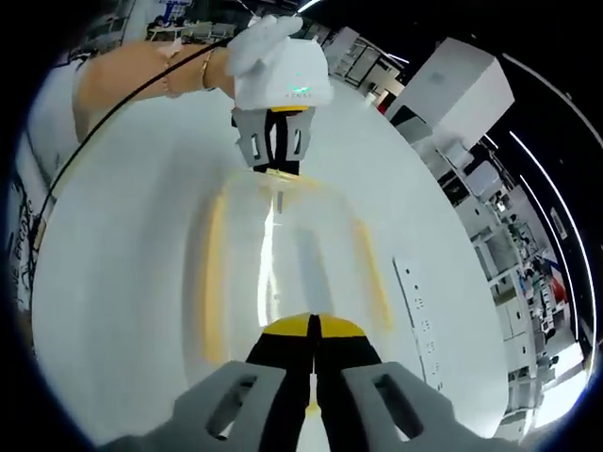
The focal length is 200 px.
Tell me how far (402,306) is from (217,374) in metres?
0.295

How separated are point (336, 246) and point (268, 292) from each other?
12.3 cm

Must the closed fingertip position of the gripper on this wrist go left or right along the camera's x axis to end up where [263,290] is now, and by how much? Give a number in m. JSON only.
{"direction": "left", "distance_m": 0.062}

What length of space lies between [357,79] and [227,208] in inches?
281.68

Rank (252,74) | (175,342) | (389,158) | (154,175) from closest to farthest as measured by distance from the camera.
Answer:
(252,74)
(175,342)
(154,175)
(389,158)

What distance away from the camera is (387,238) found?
348 millimetres

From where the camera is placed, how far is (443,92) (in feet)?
6.041

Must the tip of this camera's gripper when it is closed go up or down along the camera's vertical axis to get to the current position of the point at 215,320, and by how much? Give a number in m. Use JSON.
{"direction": "down", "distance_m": 0.030}

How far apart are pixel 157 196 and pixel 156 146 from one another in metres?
0.112

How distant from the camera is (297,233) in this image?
261mm

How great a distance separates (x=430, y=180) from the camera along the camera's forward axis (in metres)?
0.759

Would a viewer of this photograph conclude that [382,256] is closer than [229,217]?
No

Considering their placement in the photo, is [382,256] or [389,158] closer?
[382,256]

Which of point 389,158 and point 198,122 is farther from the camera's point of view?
point 389,158

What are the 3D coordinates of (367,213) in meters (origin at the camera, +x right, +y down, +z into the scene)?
(0.105, -0.031, 0.362)

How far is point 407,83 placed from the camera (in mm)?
2468

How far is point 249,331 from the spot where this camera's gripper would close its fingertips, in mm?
92

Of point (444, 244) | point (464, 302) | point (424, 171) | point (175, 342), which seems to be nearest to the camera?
point (175, 342)

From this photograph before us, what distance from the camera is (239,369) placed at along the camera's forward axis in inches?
2.01

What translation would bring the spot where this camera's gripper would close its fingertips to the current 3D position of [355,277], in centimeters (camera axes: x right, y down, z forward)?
(4.9, 1.0, 13.6)

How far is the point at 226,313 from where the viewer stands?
0.545 ft

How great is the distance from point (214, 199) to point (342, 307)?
210mm

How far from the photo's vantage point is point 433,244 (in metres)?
0.436

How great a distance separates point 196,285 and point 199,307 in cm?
2.2

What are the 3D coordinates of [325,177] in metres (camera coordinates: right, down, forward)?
(0.025, -0.098, 0.363)

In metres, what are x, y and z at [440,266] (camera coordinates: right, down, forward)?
(0.305, 0.089, 0.396)

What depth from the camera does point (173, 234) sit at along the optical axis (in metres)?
0.179
